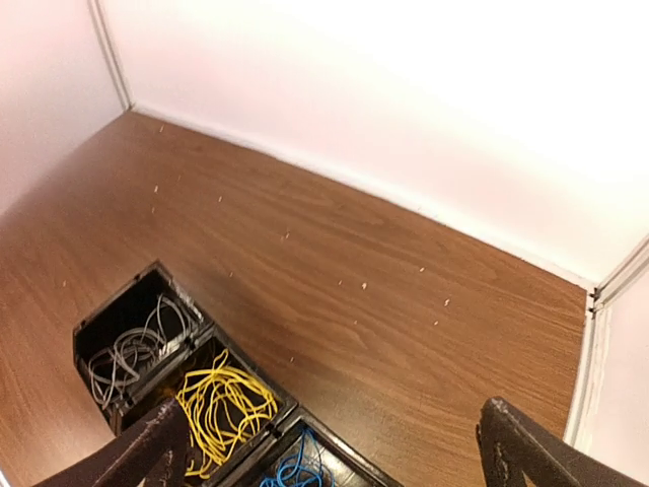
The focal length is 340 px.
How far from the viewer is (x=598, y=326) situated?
407 millimetres

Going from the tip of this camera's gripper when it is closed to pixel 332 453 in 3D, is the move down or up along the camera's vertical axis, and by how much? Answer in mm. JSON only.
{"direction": "down", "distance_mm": 168}

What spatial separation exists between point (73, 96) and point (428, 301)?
3.043 ft

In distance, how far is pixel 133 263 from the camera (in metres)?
0.472

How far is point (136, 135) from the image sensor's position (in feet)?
2.270

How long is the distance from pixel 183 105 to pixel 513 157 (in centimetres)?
68.7

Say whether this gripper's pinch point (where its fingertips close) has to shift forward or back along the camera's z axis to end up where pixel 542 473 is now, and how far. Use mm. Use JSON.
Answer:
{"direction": "back", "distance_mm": 35}

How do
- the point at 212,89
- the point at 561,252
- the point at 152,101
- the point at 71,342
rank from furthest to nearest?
the point at 152,101 → the point at 212,89 → the point at 561,252 → the point at 71,342

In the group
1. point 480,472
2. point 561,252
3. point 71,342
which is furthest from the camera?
point 561,252

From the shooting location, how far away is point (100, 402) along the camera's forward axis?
0.966ft

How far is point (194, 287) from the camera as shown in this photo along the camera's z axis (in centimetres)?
44.8

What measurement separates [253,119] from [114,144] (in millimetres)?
360

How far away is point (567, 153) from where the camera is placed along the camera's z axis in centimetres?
36.1

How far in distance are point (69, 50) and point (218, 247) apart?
676 millimetres

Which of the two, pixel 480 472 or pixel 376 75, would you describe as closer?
pixel 480 472

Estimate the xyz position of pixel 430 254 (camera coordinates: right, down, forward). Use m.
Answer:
(0.146, 0.019, 0.484)

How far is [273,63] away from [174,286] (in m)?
0.385

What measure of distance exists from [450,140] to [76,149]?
0.840 m

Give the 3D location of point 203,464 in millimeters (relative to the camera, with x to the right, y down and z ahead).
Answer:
(-135, 238, 297)

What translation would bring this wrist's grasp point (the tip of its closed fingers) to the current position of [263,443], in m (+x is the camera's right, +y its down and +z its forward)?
(-0.059, 0.121, 0.167)

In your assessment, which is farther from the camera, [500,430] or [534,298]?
[534,298]

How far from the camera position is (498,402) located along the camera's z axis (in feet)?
0.279

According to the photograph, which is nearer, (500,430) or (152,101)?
(500,430)

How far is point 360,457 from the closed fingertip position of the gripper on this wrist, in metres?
0.209

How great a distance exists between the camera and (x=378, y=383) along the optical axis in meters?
0.370

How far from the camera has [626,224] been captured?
36.2 centimetres

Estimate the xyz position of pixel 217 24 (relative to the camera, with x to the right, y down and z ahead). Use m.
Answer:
(-0.197, -0.380, 0.500)
